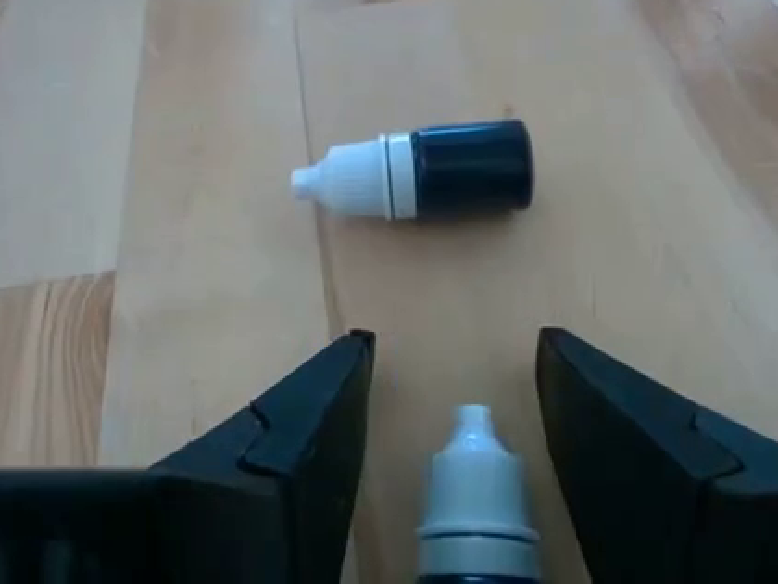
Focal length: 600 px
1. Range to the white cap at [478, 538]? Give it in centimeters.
8.5 centimeters or so.
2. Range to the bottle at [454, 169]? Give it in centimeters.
11.4 centimeters or so.
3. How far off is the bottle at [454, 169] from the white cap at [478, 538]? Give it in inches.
Straight line: 2.5 inches.
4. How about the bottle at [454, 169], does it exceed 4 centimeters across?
No.
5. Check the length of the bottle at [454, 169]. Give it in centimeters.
It comes to about 4.9 centimeters.
